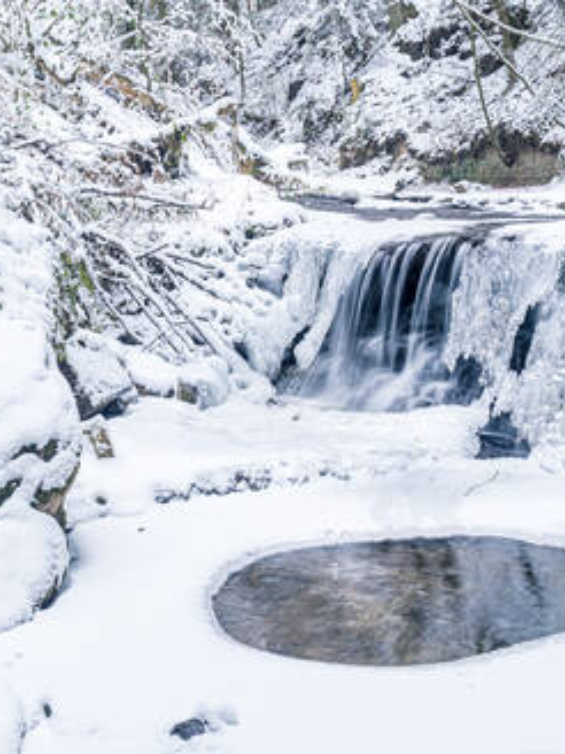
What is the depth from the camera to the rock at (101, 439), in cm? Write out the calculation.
Edge pixels: (92, 420), (108, 458)
Real size across the line of sight ≈ 29.8 cm
Size in pixels = √((108 - 92)² + (458 - 420)²) = 41 px
Focal length ≈ 800 px
Depth = focal length · real size / size in pixels = 800 · 29.8 / 41 = 581.5 cm
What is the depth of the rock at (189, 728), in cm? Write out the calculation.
Edge pixels: (170, 735), (207, 720)
Real size across the line of sight ≈ 13.4 cm
Size in pixels = √((207 - 170)² + (735 - 720)²) = 40 px
Depth = focal length · real size / size in pixels = 800 · 13.4 / 40 = 268.0 cm
